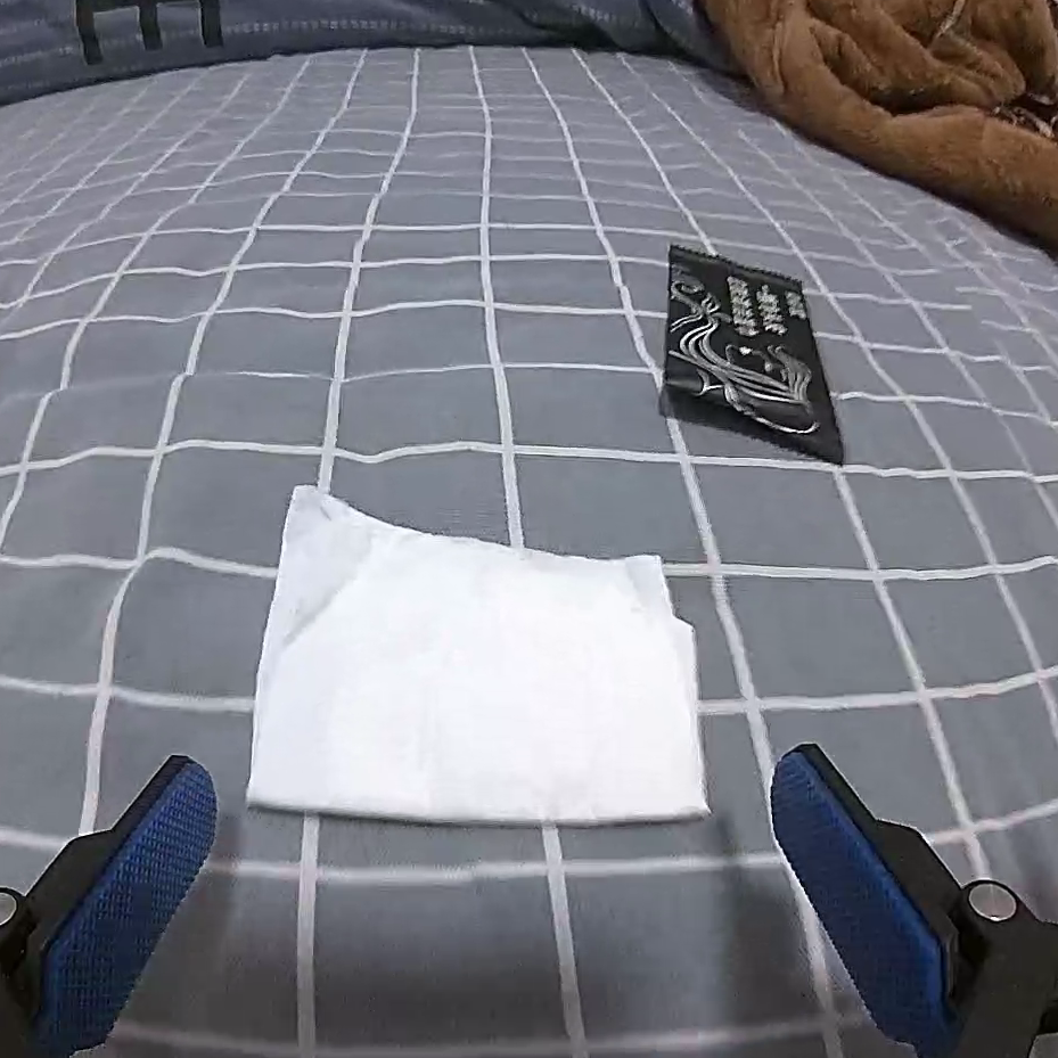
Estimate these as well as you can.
Answer true or false: the white paper slip is to the left of the black wet-wipe packet at <740, 362>. Return JSON.
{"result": "true"}
To swap the white paper slip and the black wet-wipe packet at <740, 362>, which way should someone at the camera slide the black wet-wipe packet at <740, 362>, left or right? Return JSON.
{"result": "left"}
